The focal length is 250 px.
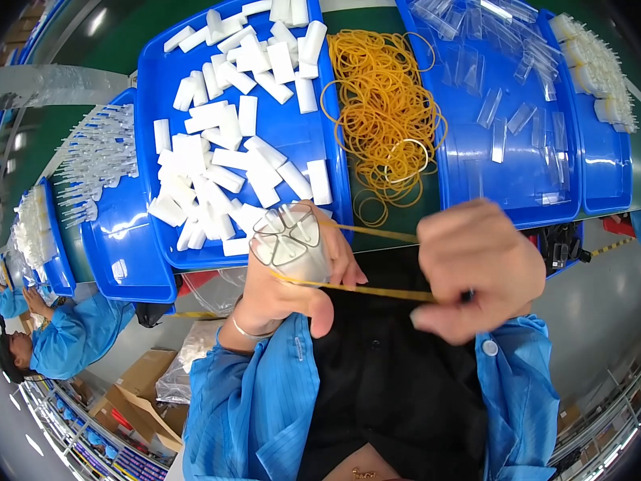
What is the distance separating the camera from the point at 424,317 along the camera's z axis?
121 millimetres

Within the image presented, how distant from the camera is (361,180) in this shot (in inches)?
10.08

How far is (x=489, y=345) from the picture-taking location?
19.4 cm

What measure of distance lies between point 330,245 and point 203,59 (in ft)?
0.916

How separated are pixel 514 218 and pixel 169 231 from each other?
0.436 m

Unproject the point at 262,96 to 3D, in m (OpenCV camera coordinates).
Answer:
(-0.062, -0.157, 0.230)

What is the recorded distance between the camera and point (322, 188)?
9.49 inches

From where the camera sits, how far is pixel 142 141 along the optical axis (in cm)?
23.4

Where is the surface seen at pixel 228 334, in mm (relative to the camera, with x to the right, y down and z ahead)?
(-124, 127, 298)

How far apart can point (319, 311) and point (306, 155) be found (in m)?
0.173

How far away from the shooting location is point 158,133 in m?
0.238

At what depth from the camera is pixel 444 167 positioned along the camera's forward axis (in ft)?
0.714

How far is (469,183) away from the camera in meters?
0.236

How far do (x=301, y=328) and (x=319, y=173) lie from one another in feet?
0.490

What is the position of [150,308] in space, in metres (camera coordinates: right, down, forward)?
(-0.574, 0.228, 0.662)

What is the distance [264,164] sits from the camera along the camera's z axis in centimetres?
23.7
